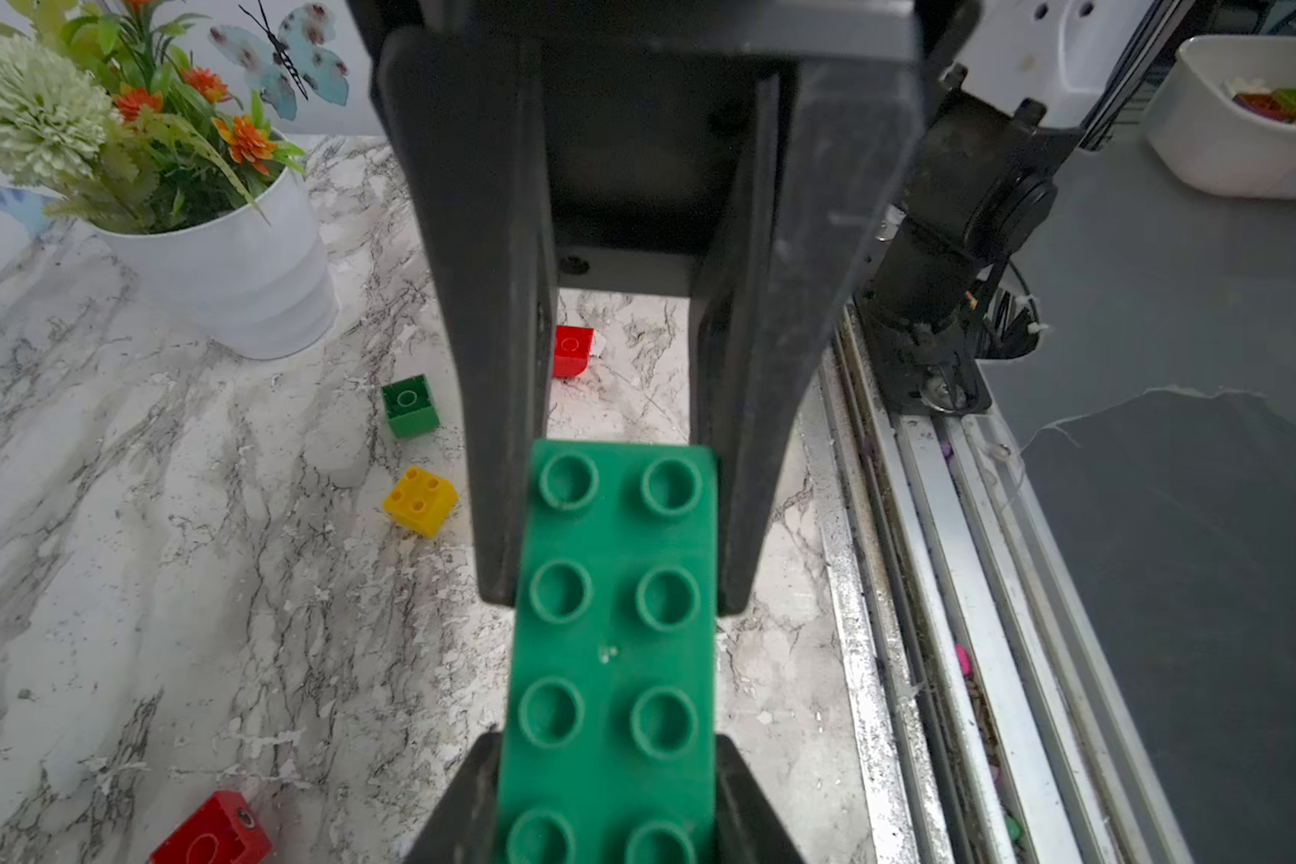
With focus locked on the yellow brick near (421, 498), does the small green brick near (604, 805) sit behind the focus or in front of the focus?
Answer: in front of the focus
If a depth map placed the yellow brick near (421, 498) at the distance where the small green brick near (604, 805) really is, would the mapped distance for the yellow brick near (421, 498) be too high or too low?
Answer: too low
